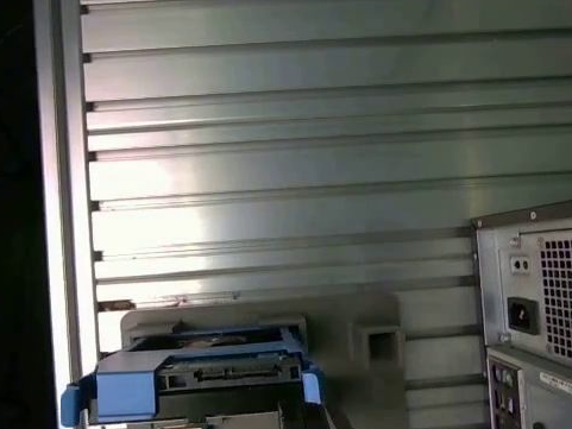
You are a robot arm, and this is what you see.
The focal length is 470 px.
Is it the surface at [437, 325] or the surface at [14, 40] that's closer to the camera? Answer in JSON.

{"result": "surface at [437, 325]"}

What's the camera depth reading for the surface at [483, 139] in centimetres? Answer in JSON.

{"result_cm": 39.2}

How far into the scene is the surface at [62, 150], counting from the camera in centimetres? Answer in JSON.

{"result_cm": 37.1}

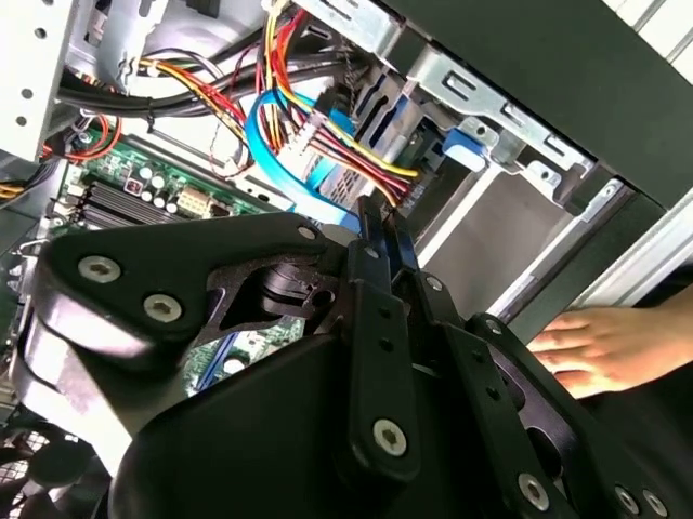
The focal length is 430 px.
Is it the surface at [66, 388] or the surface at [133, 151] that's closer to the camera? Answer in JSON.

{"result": "surface at [66, 388]"}

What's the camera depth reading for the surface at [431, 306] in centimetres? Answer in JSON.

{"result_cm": 11.6}

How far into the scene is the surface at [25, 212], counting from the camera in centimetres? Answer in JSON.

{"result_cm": 31.7}

